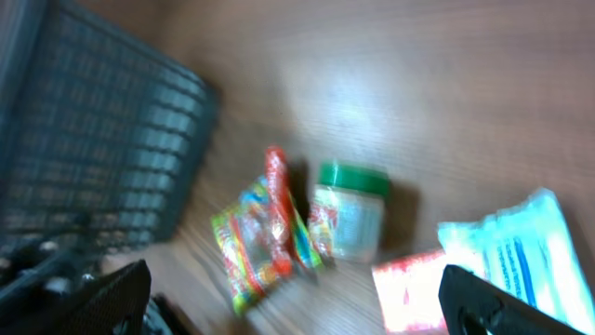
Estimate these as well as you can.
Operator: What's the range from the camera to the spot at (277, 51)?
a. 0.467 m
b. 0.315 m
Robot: a
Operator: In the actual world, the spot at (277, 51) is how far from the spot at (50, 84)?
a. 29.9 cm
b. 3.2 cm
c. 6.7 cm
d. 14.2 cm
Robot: a
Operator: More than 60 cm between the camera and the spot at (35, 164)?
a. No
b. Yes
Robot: a
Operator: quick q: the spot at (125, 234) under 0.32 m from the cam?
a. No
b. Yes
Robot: a
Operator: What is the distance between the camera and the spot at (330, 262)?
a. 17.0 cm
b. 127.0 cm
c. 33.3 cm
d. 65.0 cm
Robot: c
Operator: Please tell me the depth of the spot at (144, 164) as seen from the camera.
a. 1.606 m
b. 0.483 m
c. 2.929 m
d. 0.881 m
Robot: b
